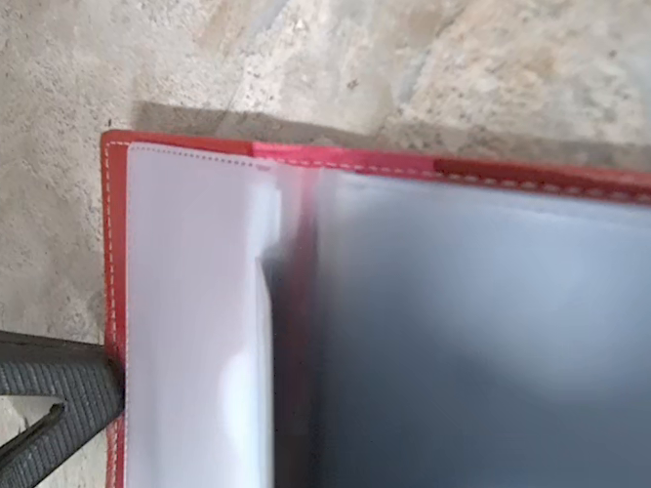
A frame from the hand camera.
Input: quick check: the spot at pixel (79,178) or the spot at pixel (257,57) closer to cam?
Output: The spot at pixel (257,57)
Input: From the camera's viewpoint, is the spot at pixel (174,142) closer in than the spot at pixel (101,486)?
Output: Yes
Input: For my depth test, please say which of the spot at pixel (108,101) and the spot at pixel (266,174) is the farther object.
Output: The spot at pixel (108,101)
